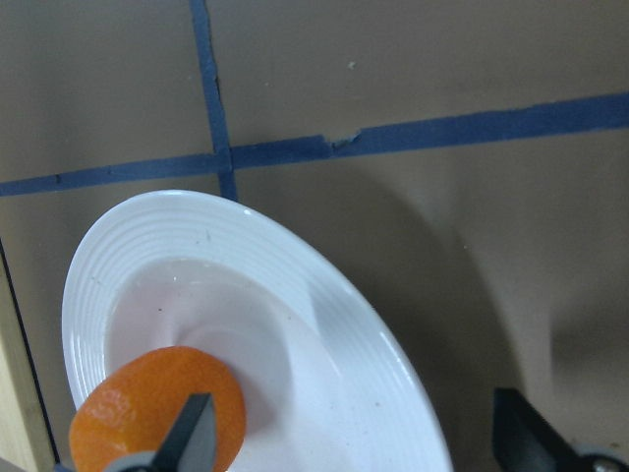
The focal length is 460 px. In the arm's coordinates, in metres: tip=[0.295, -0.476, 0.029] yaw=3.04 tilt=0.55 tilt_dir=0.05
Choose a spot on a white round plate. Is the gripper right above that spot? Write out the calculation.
White round plate: at (178, 265)
Where the gripper would land: (354, 395)
Error right in the image ≈ -0.088 m
Error up in the image ≈ 0.037 m
Image right, in the arm's axes = (cos(yaw), sin(yaw)) = (cos(3.04), sin(3.04)) = (-0.995, 0.101)
Image up, in the arm's axes = (-sin(yaw), cos(yaw)) = (-0.101, -0.995)
Move = error right * image right + error up * image up = -0.088 * (-0.995, 0.101) + 0.037 * (-0.101, -0.995) = (0.084, -0.046) m
New position = tip + move = (0.295, -0.476) + (0.084, -0.046) = (0.379, -0.522) m
Distance to move = sqrt(0.084^2 + (-0.046)^2) = 0.096 m
Lined up (within 0.02 m)? 0.096 >= 0.02, so no
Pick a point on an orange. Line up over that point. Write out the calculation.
Orange: at (130, 412)
Where the gripper would land: (354, 395)
Error right in the image ≈ -0.090 m
Error up in the image ≈ -0.018 m
Image right, in the arm's axes = (cos(yaw), sin(yaw)) = (cos(3.04), sin(3.04)) = (-0.995, 0.101)
Image up, in the arm's axes = (-sin(yaw), cos(yaw)) = (-0.101, -0.995)
Move = error right * image right + error up * image up = -0.090 * (-0.995, 0.101) + (-0.018) * (-0.101, -0.995) = (0.091, 0.009) m
New position = tip + move = (0.295, -0.476) + (0.091, 0.009) = (0.386, -0.467) m
Distance to move = sqrt(0.091^2 + 0.009^2) = 0.091 m
Lined up already (within 0.02 m)? 0.091 >= 0.02, so no
